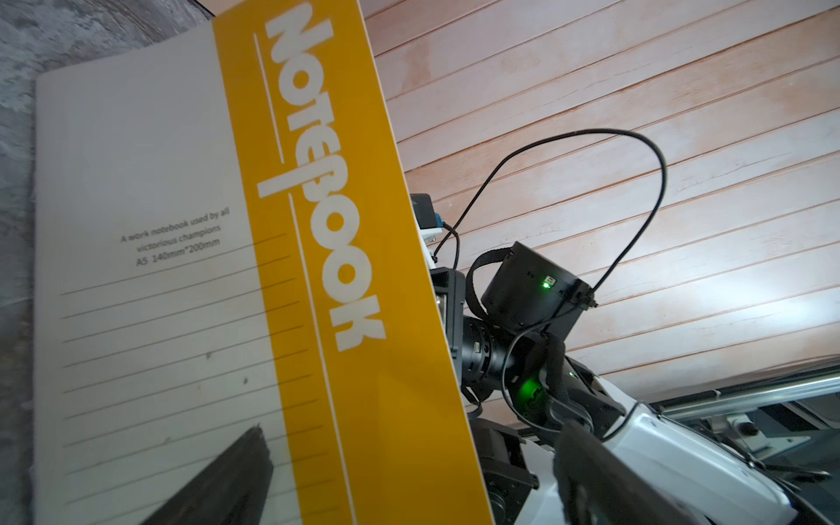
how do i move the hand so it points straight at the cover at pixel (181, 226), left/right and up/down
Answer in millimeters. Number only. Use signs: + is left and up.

(88, 51)

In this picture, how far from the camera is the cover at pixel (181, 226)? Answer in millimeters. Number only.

112

